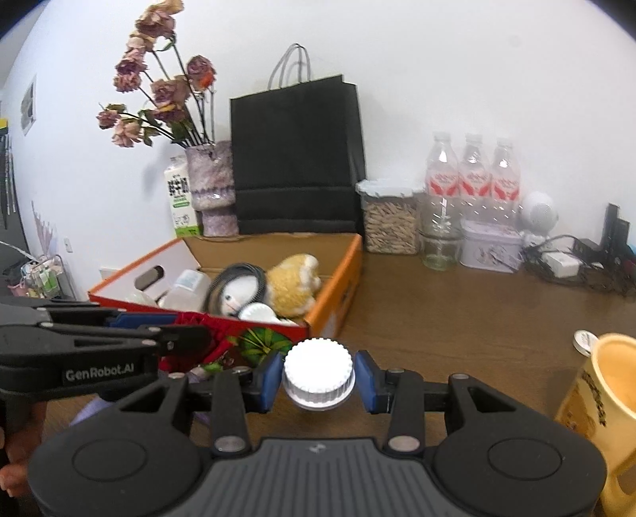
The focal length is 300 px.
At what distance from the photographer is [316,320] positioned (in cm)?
23.5

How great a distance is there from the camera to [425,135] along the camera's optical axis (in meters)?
0.503

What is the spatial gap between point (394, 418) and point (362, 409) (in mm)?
178

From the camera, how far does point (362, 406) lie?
234mm

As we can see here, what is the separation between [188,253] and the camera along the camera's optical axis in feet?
1.679

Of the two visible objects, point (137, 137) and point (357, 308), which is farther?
point (137, 137)

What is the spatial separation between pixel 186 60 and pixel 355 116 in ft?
1.720

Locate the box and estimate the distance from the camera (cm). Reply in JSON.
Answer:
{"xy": [338, 278], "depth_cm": 29.1}

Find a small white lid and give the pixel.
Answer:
[584,340]

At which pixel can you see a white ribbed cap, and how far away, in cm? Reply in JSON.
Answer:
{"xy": [318, 376], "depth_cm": 13.4}

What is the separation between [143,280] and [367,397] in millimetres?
429

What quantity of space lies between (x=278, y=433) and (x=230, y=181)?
54.2 centimetres

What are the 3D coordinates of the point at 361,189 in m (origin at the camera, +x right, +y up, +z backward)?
(0.074, 0.169, -0.489)

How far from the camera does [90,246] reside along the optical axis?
3.650 feet

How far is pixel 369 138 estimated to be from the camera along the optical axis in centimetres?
54.6

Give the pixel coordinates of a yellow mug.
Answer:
[608,410]

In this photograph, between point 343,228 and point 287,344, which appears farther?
point 343,228

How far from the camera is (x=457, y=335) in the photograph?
30.3cm

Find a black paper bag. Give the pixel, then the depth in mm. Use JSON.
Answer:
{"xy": [294, 159], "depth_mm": 510}

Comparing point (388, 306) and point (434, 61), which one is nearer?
point (388, 306)

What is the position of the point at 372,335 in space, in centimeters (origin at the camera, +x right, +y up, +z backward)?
(5.9, -5.3, -32.2)

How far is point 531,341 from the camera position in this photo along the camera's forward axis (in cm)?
27.3
